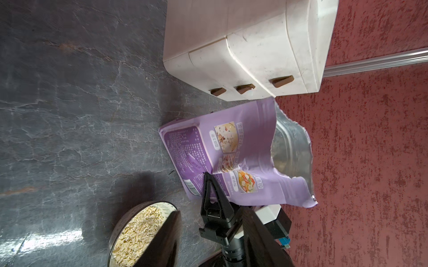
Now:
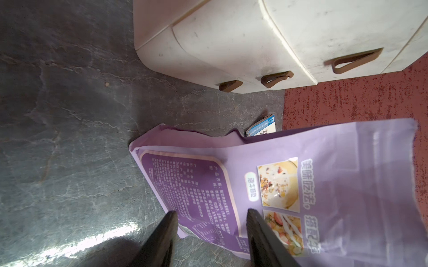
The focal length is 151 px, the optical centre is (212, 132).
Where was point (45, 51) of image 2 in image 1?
[122, 56]
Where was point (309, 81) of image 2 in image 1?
[267, 93]
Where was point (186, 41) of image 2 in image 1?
[195, 61]
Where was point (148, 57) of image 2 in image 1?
[170, 66]
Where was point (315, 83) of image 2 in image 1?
[273, 95]
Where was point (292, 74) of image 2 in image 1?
[254, 86]
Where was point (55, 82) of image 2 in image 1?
[124, 72]
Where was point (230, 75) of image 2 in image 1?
[218, 83]
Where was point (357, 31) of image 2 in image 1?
[273, 65]
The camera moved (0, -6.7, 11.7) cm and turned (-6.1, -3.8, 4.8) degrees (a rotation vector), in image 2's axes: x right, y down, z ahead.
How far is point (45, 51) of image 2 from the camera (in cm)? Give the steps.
Same point in image 1: (122, 56)
Lens distortion: small, but non-square pixels can throw off triangulation
Estimated depth: about 12.7 cm
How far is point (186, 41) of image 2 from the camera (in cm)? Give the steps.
Same point in image 1: (195, 61)
Lens distortion: small, but non-square pixels can throw off triangulation
Estimated depth: about 13.2 cm
